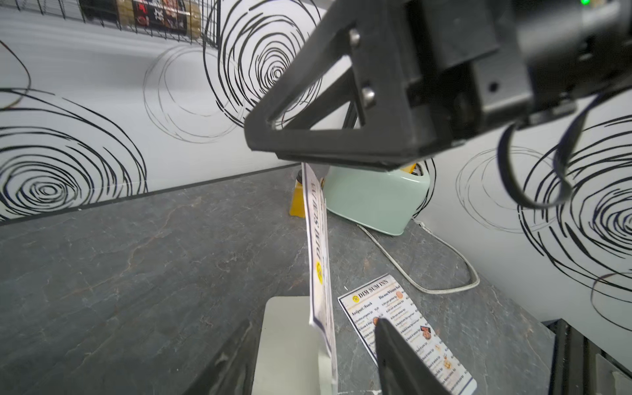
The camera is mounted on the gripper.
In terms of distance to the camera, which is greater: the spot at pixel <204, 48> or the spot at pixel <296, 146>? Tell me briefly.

Looks like the spot at pixel <204, 48>.

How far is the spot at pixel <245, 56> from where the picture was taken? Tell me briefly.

About 491 mm.

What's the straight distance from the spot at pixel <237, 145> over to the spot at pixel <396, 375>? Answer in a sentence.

They're about 603 mm apart.

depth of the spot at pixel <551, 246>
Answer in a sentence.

The depth is 487 mm.

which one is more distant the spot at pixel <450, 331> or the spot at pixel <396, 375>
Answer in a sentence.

The spot at pixel <450, 331> is the more distant one.

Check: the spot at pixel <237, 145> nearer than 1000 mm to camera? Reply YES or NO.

YES

